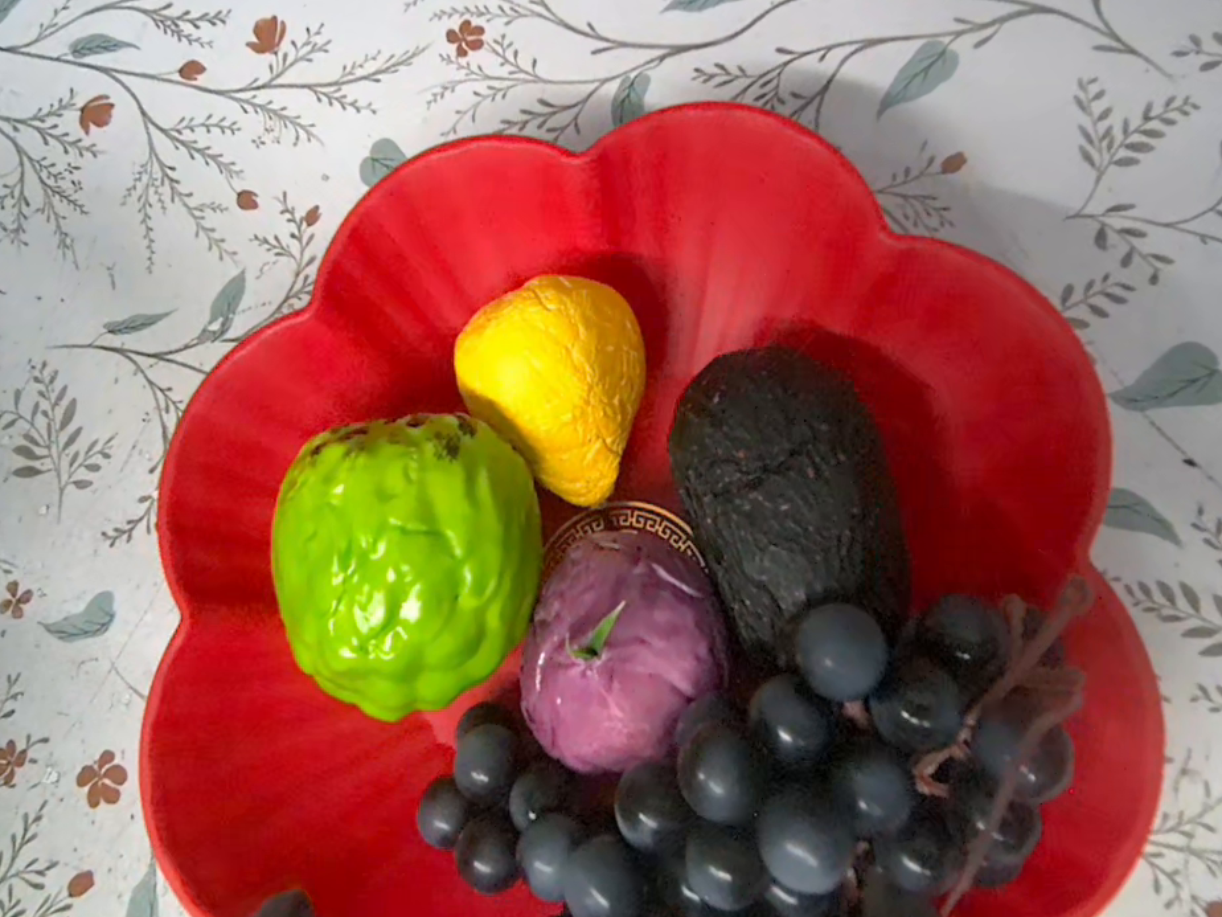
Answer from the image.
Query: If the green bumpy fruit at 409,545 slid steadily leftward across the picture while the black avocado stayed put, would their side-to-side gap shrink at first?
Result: No.
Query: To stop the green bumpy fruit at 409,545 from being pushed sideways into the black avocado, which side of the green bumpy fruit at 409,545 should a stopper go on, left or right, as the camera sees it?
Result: Right.
